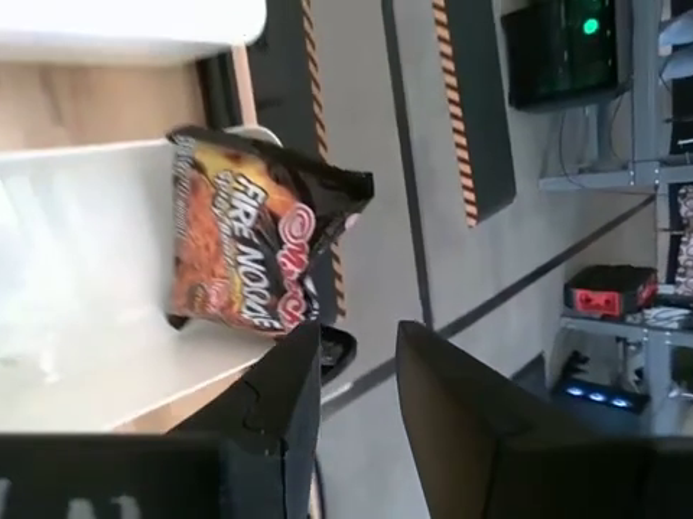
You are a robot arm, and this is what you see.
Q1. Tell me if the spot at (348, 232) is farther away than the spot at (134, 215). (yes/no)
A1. Yes

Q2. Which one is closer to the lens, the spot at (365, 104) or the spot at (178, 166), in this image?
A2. The spot at (178, 166) sits closer.

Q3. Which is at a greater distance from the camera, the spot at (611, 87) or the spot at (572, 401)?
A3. The spot at (572, 401) sits farther back.

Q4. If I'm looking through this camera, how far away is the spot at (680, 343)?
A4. Estimated at 8.4 ft.

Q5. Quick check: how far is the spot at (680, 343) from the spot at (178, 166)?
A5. Best guess: 9.8 ft.

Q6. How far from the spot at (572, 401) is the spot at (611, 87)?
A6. That's roughly 5.6 ft.

